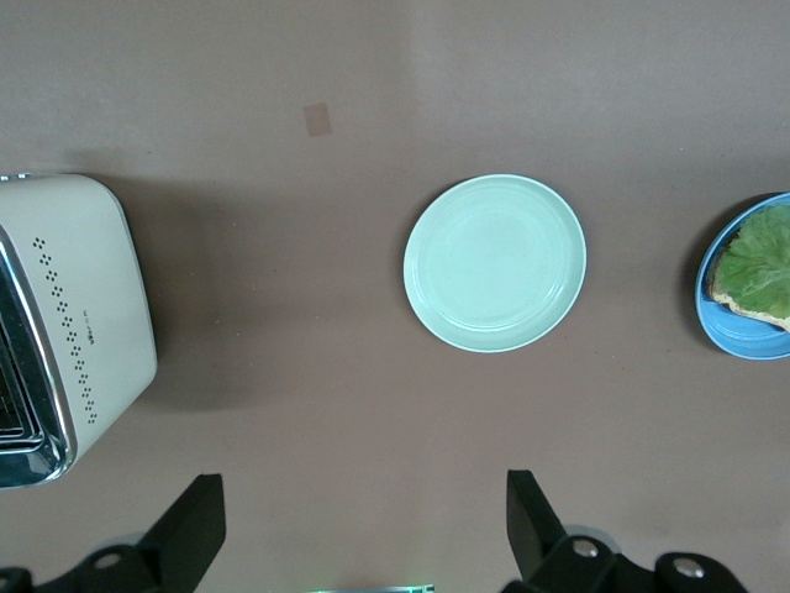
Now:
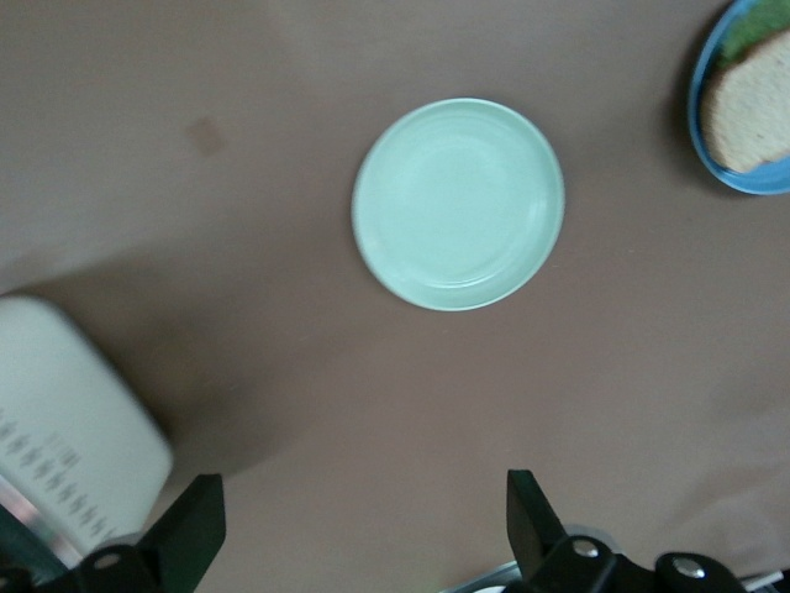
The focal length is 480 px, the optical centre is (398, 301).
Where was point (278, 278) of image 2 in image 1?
[320, 258]
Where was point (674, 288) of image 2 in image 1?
[634, 401]
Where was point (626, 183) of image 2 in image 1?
[631, 300]
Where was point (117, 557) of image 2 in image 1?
on the gripper
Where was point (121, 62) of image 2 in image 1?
[277, 31]
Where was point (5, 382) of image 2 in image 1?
[69, 250]
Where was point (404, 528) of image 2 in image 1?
[325, 519]
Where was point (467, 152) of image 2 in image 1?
[519, 223]
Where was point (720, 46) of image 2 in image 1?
[739, 226]
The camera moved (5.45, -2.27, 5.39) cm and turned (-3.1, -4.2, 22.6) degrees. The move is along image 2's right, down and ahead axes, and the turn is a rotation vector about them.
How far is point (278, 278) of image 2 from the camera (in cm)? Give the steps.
Same point in image 1: (320, 258)
Lens distortion: small
With the camera's turn undone = (320, 258) rotated by (3.1, 4.2, -22.6) degrees = (339, 259)
Disparity in x = 339 − 278 = 61 px
Pixels from centre = 339 − 398 = -59 px
Depth = (focal length × move right − pixels from centre × move ahead) / disparity = (480 × 5.45 − (-59) × 5.39) / 61 = (2616 − (-318.01)) / 61 = 2934.01 / 61 = 48.1 cm
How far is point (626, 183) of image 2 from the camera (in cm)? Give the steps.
Same point in image 1: (631, 300)
Lens distortion: small
With the camera's turn undone = (631, 300) rotated by (3.1, 4.2, -22.6) degrees = (652, 173)
Disparity in x = 652 − 626 = 26 px
Pixels from centre = 652 − 398 = 254 px
Depth = (focal length × move right − pixels from centre × move ahead) / disparity = (480 × 5.45 − 254 × 5.39) / 26 = (2616 − 1369.06) / 26 = 1246.94 / 26 = 48.0 cm
